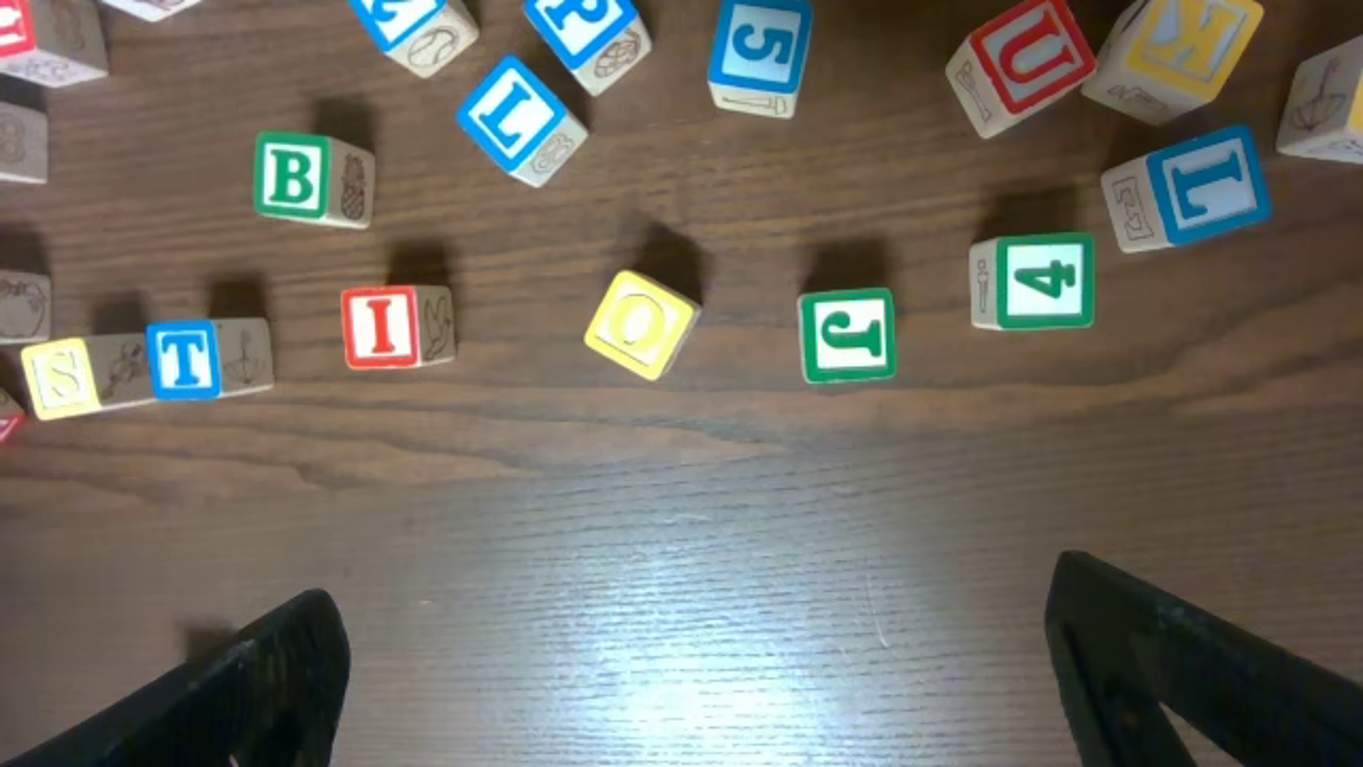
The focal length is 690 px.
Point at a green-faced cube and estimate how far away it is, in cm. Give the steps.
Location: (1033, 275)
Edge pixels: (1032, 237), (1032, 329)
Size in the image = 329 - 237 = 92 px
True size ~ 2.9 cm
Distance from the camera = focal length * true size / size in the image = 690 * 2.9 / 92 = 21.8 cm
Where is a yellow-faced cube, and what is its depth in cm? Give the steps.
Location: (646, 316)
Edge pixels: (601, 303), (680, 346)
Size in the image = sqrt((680 - 601)**2 + (346 - 303)**2) = 90 px
True size ~ 3.1 cm
Distance from the camera = focal length * true size / size in the image = 690 * 3.1 / 90 = 23.8 cm
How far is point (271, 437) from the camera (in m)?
0.298
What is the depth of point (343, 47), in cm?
27.5
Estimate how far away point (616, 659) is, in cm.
28.7
